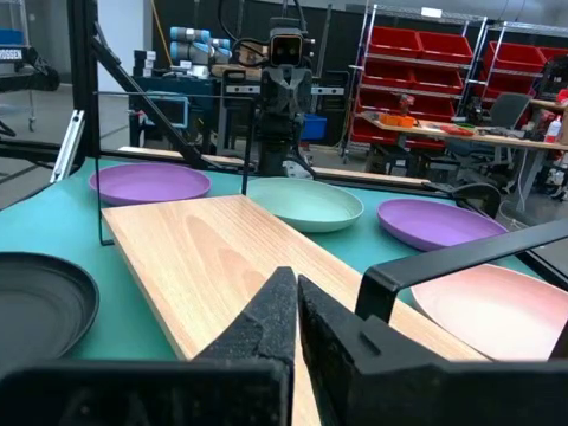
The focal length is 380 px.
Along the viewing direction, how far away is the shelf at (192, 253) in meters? Around 0.37 m
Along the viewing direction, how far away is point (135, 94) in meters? Around 0.65 m
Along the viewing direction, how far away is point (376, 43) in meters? Around 4.00 m
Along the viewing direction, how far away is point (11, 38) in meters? Around 3.31 m
